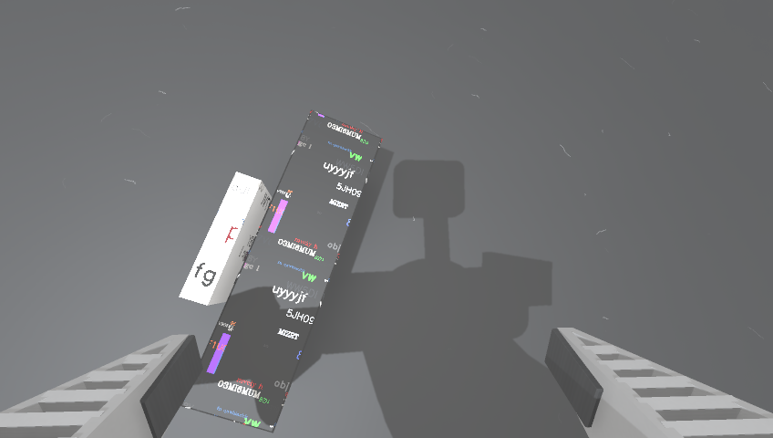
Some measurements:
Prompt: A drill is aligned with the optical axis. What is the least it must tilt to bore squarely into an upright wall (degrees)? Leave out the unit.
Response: 75

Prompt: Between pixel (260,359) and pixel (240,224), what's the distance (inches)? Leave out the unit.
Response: 2.2

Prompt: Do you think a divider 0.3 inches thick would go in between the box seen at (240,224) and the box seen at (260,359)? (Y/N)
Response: N

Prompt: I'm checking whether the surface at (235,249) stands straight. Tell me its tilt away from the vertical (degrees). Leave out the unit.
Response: 1

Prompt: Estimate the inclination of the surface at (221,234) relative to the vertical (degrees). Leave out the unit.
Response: 90

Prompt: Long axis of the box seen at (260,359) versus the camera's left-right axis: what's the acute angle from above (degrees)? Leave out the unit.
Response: 71

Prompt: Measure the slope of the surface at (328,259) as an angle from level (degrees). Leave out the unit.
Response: 0

